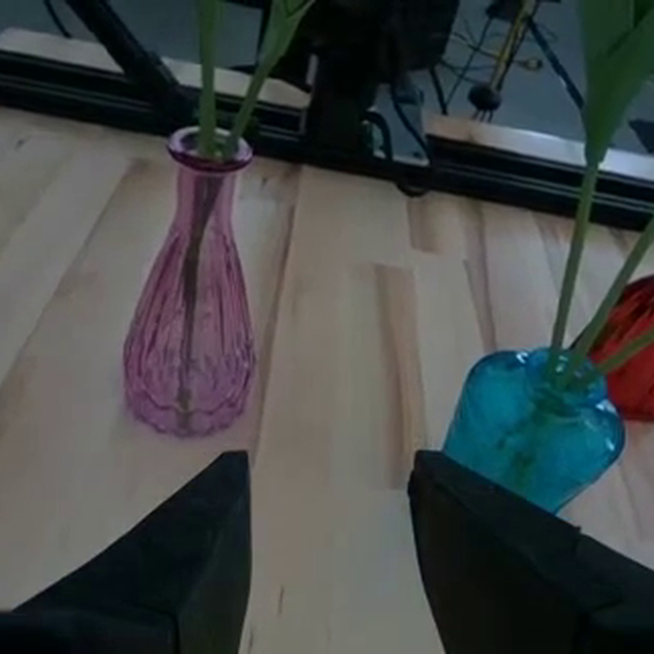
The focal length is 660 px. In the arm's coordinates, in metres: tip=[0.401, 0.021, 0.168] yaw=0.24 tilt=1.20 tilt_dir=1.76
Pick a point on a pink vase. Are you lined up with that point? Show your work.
Pink vase: at (190, 303)
Where the gripper would land if lowered vertically: below the picture
Error right in the picture ≈ -0.038 m
Error up in the picture ≈ 0.174 m
Picture right, in the arm's axes = (cos(yaw), sin(yaw)) = (cos(0.24), sin(0.24)) = (0.971, 0.238)
Picture up, in the arm's axes = (-sin(yaw), cos(yaw)) = (-0.238, 0.971)
Move = error right × picture right + error up × picture up = -0.038 × (0.971, 0.238) + 0.174 × (-0.238, 0.971) = (-0.078, 0.160) m
Goal = tip + move = (0.401, 0.021) + (-0.078, 0.160) = (0.323, 0.181) m
Length of the move = √((-0.078)² + 0.160²) = 0.178 m
Lined up (within 0.02 m)? 0.178 ≥ 0.02, so no
